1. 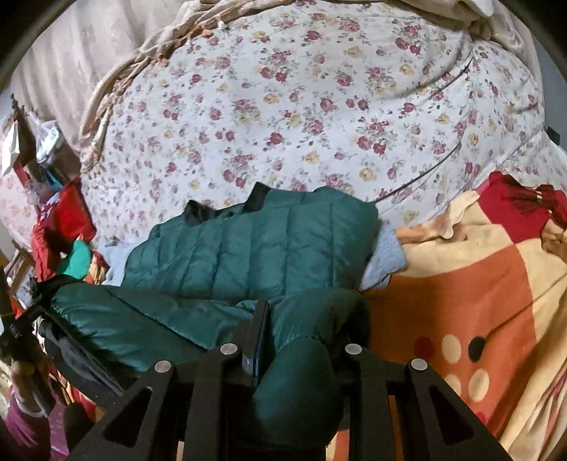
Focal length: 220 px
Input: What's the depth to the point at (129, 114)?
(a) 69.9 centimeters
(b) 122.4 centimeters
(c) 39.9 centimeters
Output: c
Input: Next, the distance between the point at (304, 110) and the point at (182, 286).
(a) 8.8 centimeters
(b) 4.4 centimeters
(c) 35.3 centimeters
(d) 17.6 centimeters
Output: c
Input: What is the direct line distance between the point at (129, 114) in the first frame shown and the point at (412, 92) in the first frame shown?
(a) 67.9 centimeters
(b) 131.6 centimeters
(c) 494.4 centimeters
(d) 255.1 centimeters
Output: a
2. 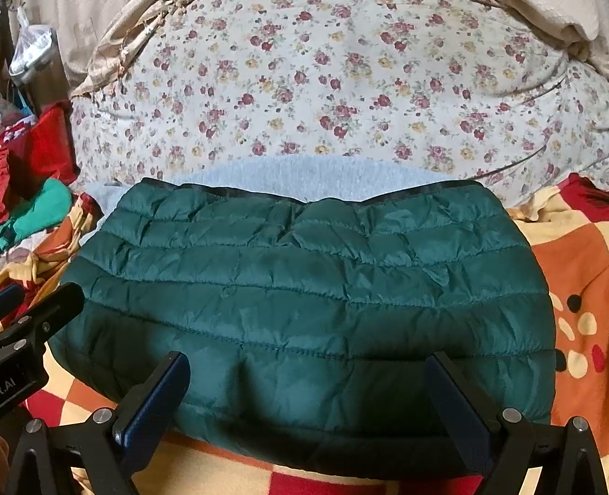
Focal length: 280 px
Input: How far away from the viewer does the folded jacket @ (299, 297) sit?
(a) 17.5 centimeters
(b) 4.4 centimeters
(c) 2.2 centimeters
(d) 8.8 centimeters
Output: a
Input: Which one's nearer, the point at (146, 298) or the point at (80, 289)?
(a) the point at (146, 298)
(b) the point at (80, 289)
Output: b
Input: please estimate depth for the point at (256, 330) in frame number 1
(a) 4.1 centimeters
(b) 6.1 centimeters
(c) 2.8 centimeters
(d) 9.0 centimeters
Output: d
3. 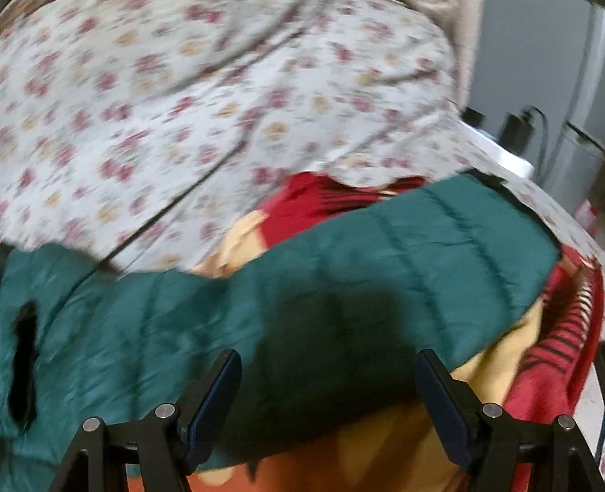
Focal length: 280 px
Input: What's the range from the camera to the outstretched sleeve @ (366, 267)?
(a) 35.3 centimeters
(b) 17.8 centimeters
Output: b
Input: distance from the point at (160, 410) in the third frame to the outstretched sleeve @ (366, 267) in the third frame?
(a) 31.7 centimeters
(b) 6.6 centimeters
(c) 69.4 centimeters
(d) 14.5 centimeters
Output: d
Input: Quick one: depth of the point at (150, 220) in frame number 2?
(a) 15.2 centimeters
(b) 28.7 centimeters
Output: b
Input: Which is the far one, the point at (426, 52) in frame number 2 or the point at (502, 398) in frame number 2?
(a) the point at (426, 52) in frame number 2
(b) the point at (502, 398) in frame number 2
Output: a
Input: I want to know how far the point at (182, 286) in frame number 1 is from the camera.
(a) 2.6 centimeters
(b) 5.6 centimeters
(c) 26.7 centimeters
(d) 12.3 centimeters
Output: c
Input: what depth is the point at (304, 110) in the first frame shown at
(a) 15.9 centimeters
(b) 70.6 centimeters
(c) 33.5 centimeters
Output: c
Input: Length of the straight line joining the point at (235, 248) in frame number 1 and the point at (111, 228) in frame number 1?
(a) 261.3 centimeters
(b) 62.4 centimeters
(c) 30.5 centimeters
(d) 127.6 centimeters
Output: b
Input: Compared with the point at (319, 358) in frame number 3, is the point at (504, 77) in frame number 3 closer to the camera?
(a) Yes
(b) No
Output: b
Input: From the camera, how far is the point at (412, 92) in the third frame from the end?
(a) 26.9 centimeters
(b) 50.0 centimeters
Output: a
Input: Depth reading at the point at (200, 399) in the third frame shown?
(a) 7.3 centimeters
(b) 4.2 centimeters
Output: a
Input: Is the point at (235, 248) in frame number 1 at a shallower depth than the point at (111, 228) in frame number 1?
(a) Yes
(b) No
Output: a
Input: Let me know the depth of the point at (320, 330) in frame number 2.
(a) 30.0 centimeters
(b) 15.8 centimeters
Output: b
